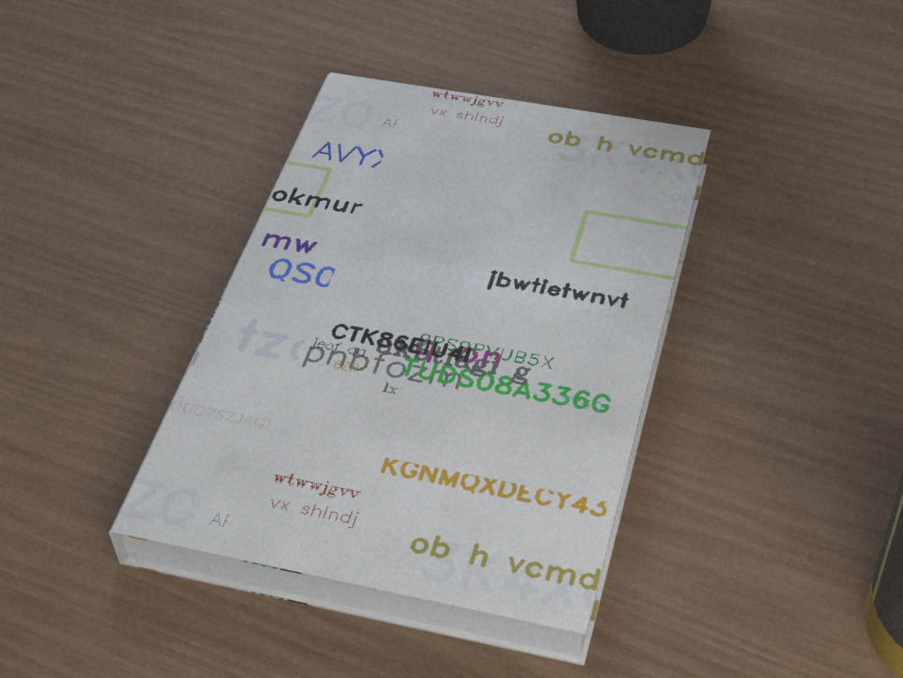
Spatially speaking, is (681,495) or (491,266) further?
(491,266)

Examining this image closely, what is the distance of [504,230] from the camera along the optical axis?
0.585 meters

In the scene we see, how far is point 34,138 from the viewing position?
65.4cm

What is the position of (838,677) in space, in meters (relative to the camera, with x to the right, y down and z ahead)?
(0.114, 0.100, 0.488)

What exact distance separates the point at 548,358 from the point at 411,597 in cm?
10.0

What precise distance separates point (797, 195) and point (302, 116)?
0.642 ft

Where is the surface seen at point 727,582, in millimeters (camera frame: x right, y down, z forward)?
(85, 75, 511)

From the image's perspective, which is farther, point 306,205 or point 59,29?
point 59,29

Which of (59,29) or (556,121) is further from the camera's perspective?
(59,29)

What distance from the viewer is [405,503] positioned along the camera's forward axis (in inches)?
20.15

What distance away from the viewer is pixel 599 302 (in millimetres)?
562

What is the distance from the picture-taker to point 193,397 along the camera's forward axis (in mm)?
542

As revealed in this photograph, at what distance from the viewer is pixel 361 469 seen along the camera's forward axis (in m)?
0.521

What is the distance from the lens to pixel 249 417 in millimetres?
536

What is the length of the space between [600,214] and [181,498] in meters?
0.182

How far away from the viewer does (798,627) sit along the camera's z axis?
1.639 ft

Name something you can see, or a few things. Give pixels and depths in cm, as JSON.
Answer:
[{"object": "book", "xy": [429, 367], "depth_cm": 54.6}]
